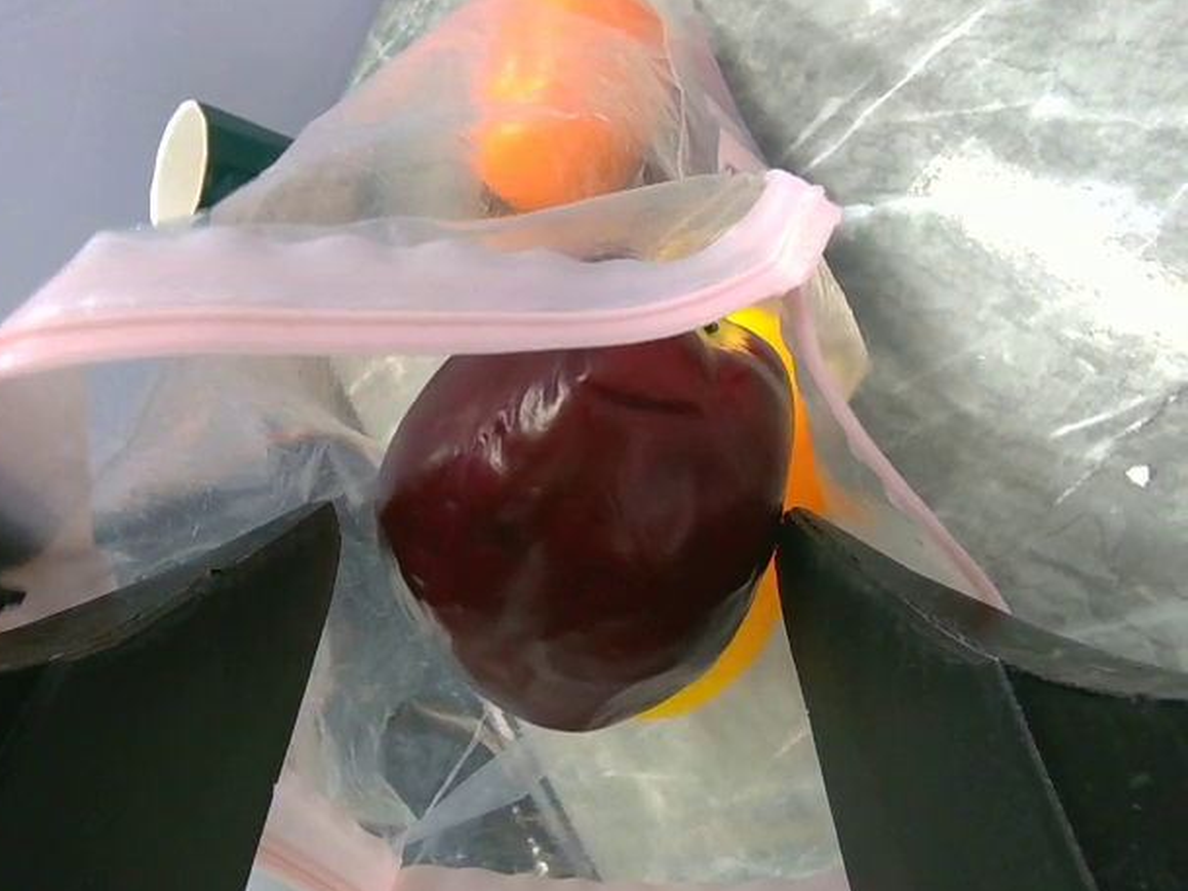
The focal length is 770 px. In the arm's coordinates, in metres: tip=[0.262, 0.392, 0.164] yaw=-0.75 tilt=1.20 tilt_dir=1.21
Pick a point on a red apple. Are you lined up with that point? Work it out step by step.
Red apple: pixel (594, 521)
Going straight down, the gripper lands at: (551, 523)
Offset right in the image ≈ 0.027 m
Offset up in the image ≈ -0.001 m
Image right, in the arm's axes = (cos(yaw), sin(yaw)) = (cos(-0.75), sin(-0.75)) = (0.732, -0.682)
Image up, in the arm's axes = (-sin(yaw), cos(yaw)) = (0.682, 0.732)
Move = offset right · image right + offset up · image up = 0.027 · (0.732, -0.682) + (-0.001) · (0.682, 0.732) = (0.019, -0.019) m
Goal = tip + move = (0.262, 0.392) + (0.019, -0.019) = (0.281, 0.373) m
Distance to move = √(0.019² + (-0.019)²) = 0.027 m
Lined up (within 0.02 m)? 0.027 ≥ 0.02, so no
